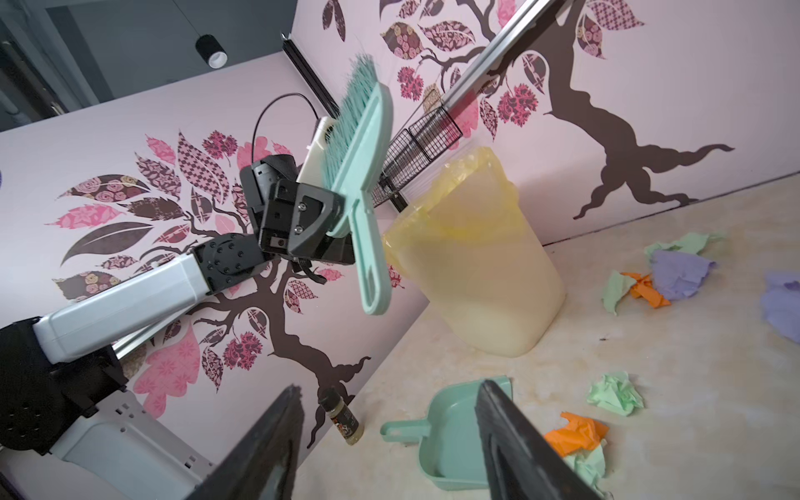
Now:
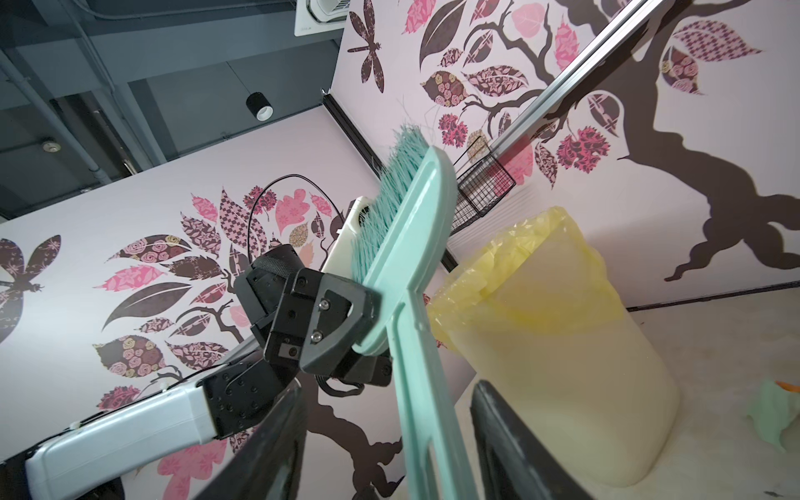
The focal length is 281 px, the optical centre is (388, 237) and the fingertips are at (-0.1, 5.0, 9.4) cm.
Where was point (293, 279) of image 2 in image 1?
[275, 187]
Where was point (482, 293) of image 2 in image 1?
[420, 211]
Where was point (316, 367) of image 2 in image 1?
[301, 250]
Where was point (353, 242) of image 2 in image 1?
[321, 157]
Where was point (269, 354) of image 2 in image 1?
[263, 244]
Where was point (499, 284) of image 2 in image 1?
[434, 204]
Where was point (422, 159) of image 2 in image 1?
[372, 91]
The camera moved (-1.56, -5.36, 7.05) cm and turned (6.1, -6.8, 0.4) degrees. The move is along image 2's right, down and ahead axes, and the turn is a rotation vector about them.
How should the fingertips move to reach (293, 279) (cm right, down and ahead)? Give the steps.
In image 1: (275, 187)
Lens distortion: small, but non-square pixels can throw off triangulation
Depth ≈ 22.3 cm
Right of the camera ≈ -7.6 cm
Down from the camera ≈ 3.1 cm
From the fingertips = (right, down, depth) - fingertips = (-7.6, 3.1, 22.3) - (-0.1, 5.0, 9.4) = (-7.5, -1.9, 12.9) cm
If I closed now, would that point be between the fingertips? no
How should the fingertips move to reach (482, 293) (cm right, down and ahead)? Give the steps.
In image 1: (420, 211)
Lens distortion: small, but non-square pixels can throw off triangulation
Depth ≈ 32.9 cm
Right of the camera ≈ 11.1 cm
Down from the camera ≈ 6.1 cm
From the fingertips = (right, down, depth) - fingertips = (11.1, 6.1, 32.9) - (-0.1, 5.0, 9.4) = (11.2, 1.1, 23.5) cm
If I closed now, would that point be between the fingertips? no
